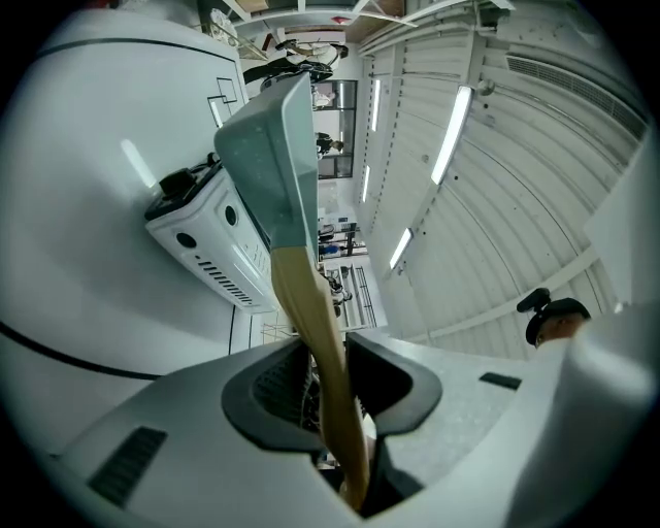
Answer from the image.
Prompt: Where in the image can you see the handle?
Response: (316, 331)

Prompt: How far does the camera sit from the point at (333, 227) (metres)?
Response: 4.66 m

Prompt: How far is the point at (390, 196) from the point at (331, 212) (metres)?
Response: 1.79 m

